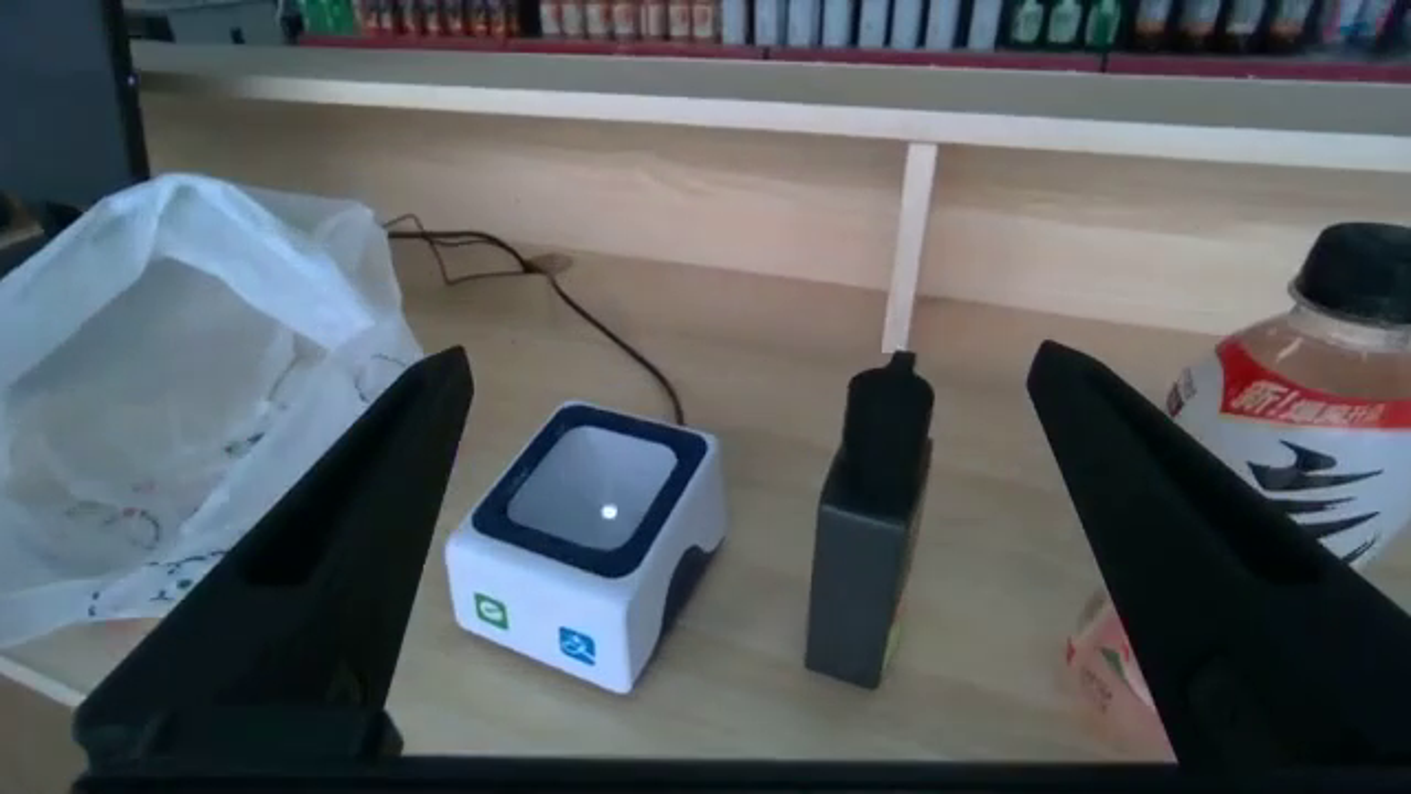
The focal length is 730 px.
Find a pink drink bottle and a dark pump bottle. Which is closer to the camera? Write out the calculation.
Pink drink bottle: pixel (1301, 442), depth ≈ 19.6 cm
Dark pump bottle: pixel (869, 550), depth ≈ 26.7 cm
Comparison: 19.6 < 26.7
Answer: pink drink bottle
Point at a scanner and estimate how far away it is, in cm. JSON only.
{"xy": [587, 541], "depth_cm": 31.8}
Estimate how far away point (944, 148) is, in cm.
53.8
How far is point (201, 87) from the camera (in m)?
0.64
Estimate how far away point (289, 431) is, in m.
0.40
